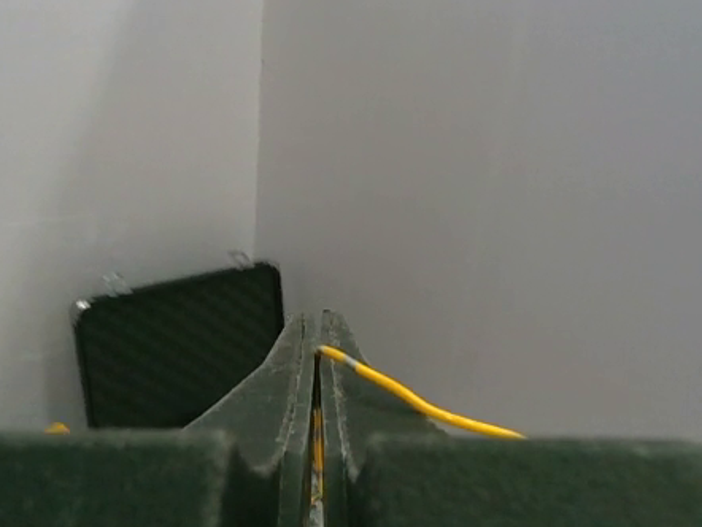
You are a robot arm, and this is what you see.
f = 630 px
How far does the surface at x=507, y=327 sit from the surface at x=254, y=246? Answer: 44.9 centimetres
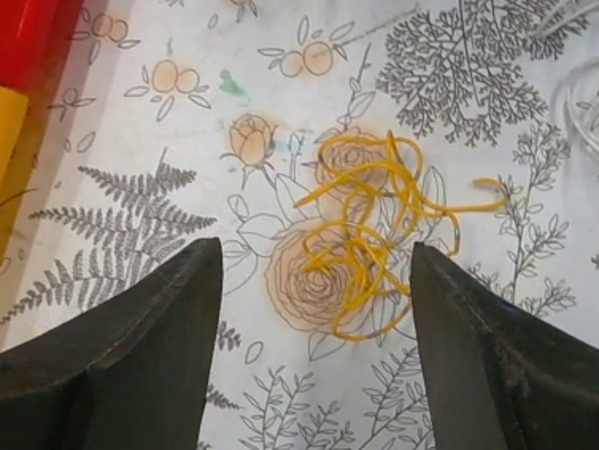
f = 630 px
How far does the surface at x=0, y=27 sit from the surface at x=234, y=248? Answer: 11.3 centimetres
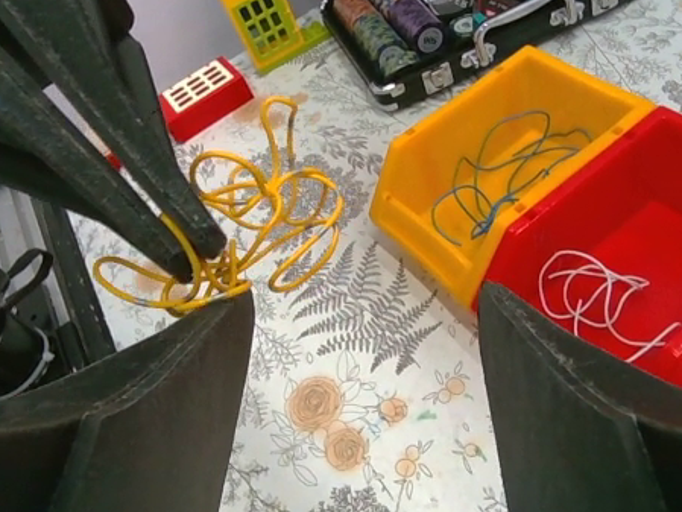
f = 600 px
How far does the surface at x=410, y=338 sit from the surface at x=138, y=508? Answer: 35.6 centimetres
